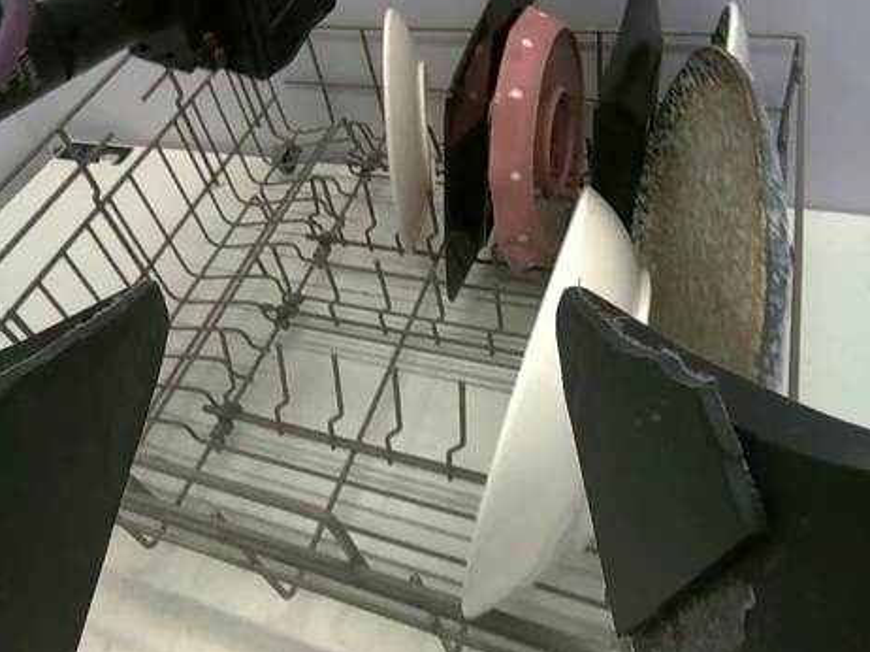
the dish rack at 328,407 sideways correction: left 4 centimeters
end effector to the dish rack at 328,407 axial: 17 centimeters
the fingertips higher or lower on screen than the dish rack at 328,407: higher
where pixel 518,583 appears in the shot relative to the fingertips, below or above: below
